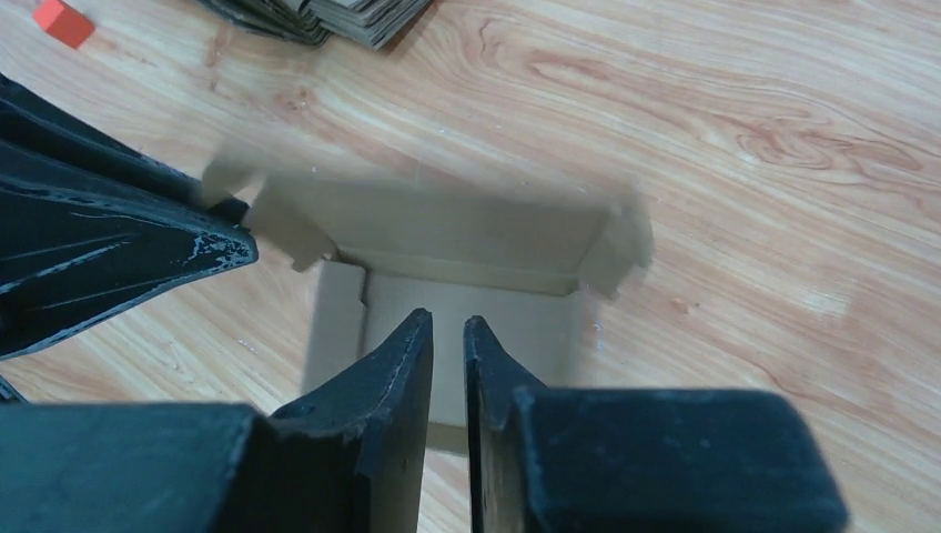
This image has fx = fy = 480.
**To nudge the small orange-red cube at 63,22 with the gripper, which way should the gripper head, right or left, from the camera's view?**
left

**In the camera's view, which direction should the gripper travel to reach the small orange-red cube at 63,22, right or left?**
left

